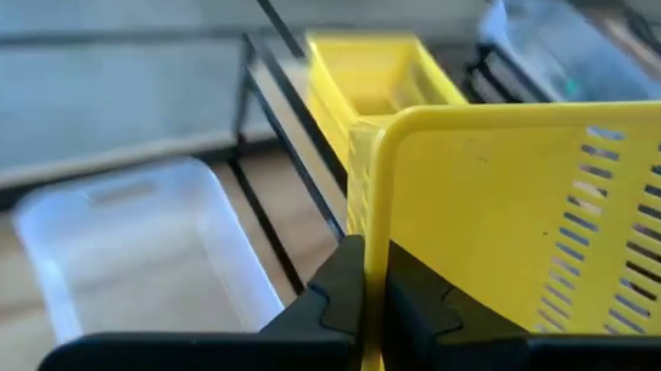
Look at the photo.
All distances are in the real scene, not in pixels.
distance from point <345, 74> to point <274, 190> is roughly six inches
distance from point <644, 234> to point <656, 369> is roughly five inches
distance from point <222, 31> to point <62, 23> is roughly twenty-five inches
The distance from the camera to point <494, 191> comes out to six inches.
